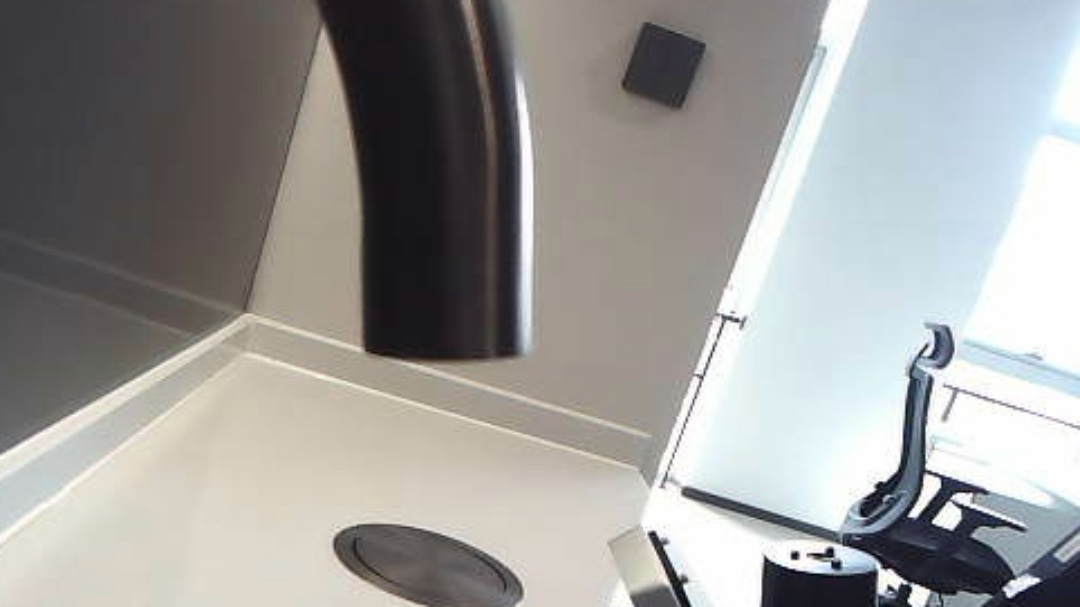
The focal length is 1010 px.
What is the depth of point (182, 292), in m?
1.02
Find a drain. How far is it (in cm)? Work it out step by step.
Pixel: (424, 567)
Opposite edges: (335, 537), (520, 599)
Span in the image = sqrt((520 - 335)^2 + (599 - 537)^2) = 195 px
Physical span: about 16.6 cm
Distance = focal length * physical span / span in the image = 1010 * 16.6 / 195 = 86.0 cm
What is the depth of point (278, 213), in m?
1.33
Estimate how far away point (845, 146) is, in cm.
419.8
